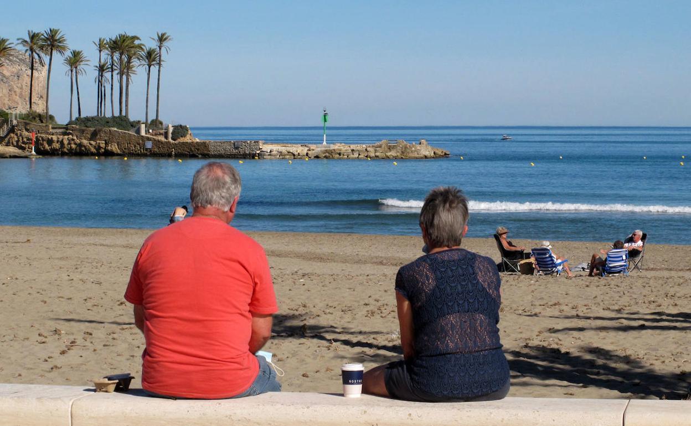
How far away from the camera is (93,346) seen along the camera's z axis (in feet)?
24.0

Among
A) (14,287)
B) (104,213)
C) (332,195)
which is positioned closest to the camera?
(14,287)

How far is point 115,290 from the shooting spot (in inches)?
419

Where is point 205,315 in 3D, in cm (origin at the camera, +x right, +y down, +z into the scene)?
(-61, 45, 323)

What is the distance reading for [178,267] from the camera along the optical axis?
10.5ft

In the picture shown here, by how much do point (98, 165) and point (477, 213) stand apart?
41.5 metres

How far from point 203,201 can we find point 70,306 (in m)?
6.72

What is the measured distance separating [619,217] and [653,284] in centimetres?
1966

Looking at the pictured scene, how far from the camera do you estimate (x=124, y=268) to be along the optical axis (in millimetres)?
13633

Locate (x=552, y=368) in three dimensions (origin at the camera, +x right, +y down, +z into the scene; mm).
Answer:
(1821, 1373, 6539)

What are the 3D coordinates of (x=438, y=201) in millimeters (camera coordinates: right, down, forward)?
(417, -51, 3336)

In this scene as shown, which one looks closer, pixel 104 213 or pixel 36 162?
pixel 104 213

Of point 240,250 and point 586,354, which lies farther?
point 586,354

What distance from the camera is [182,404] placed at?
3.25 metres

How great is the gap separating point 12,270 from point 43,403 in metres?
10.1

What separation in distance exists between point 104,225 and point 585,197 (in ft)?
83.3

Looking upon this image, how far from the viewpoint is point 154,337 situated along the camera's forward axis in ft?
10.8

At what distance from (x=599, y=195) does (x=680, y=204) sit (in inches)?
232

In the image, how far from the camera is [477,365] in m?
3.27

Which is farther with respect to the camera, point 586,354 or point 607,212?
point 607,212

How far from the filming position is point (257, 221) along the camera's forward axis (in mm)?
29797

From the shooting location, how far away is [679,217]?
30125 mm

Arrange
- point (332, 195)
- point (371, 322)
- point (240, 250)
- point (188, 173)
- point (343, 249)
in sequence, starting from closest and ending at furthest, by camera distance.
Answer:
point (240, 250) → point (371, 322) → point (343, 249) → point (332, 195) → point (188, 173)
